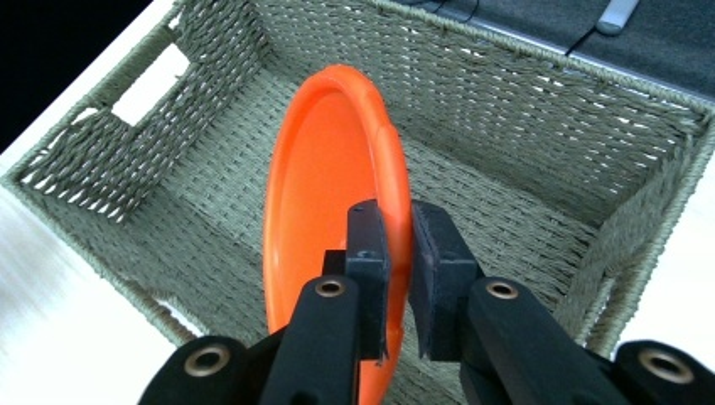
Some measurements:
[request] Which of the two, the point at (63, 147) or the point at (142, 191), is further from the camera?
[reply] The point at (142, 191)
[request] Which of the two, the point at (48, 102) or the point at (279, 167), is further from the camera?
[reply] The point at (48, 102)
[request] Which of the two, the point at (424, 118) or the point at (665, 44), is further from the camera?
[reply] The point at (665, 44)
[request] How far do you reckon the point at (665, 44) is from the point at (203, 193)?
[reply] 151.5 centimeters
